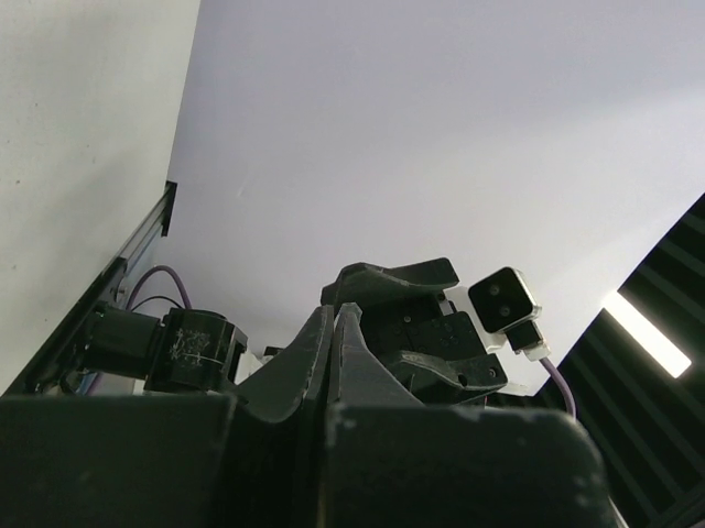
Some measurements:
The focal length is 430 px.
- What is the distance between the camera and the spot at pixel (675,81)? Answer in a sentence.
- The spot at pixel (675,81) appears at a camera distance of 67.2 centimetres.
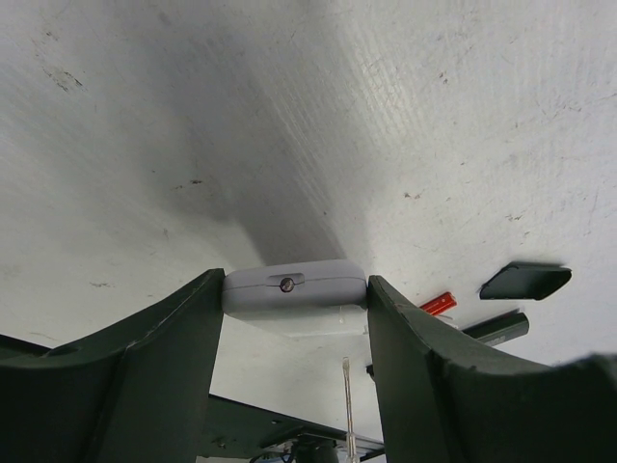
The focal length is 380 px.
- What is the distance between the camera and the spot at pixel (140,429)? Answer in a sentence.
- The spot at pixel (140,429) appears at a camera distance of 7.5 centimetres.
